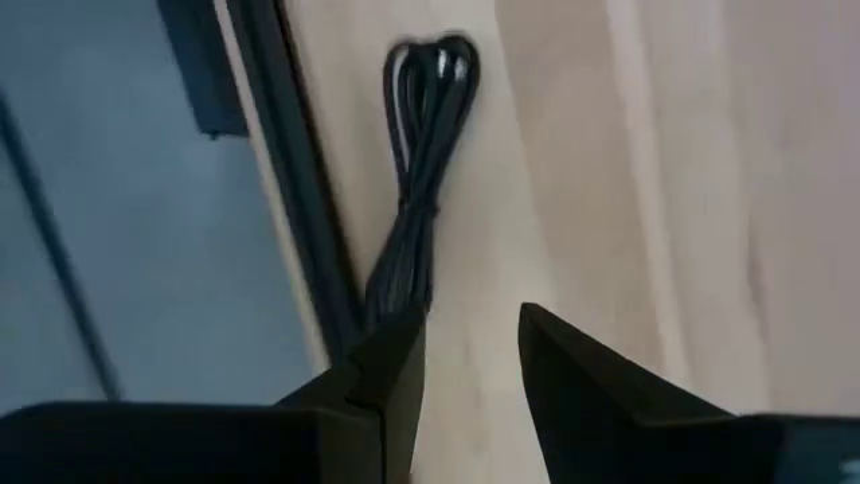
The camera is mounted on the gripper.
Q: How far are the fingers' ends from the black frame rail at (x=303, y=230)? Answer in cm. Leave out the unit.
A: 14.7
